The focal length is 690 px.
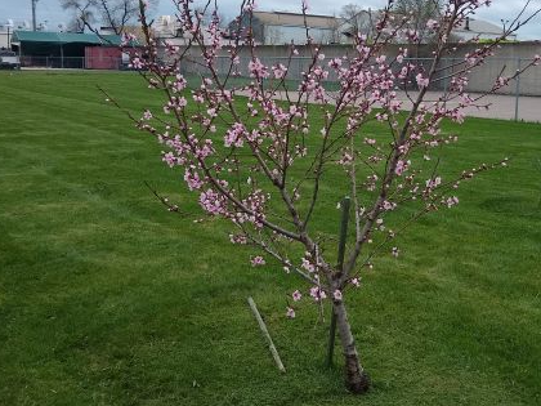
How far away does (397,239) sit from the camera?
22.2 feet

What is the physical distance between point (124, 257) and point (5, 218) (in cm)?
205

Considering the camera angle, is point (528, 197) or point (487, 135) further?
point (487, 135)

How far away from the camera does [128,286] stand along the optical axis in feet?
18.2

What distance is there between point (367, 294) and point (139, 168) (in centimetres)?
612

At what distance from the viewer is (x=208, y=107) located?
11.8 feet

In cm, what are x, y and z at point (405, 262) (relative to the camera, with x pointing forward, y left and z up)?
(604, -120, -53)

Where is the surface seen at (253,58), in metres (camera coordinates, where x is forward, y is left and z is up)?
(3.55, 0.09, 0.75)

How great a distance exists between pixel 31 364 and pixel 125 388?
680 millimetres

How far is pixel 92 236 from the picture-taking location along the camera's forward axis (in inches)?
274

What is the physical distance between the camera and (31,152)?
1220 centimetres

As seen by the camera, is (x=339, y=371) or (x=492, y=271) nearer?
(x=339, y=371)

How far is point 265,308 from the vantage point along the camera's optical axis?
5.11 meters

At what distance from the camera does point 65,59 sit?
2560 inches

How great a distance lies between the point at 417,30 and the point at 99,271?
3.40 meters

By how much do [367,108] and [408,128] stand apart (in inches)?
10.0

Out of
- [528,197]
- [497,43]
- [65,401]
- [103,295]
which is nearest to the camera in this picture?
[497,43]

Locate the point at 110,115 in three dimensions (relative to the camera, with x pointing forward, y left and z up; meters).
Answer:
(18.67, 4.21, 2.34)

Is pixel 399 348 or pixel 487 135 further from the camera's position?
pixel 487 135

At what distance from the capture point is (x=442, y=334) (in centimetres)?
459

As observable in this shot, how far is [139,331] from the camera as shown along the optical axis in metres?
4.77

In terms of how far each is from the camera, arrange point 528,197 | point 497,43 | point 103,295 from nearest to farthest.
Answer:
point 497,43
point 103,295
point 528,197

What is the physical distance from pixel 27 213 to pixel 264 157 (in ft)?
14.3
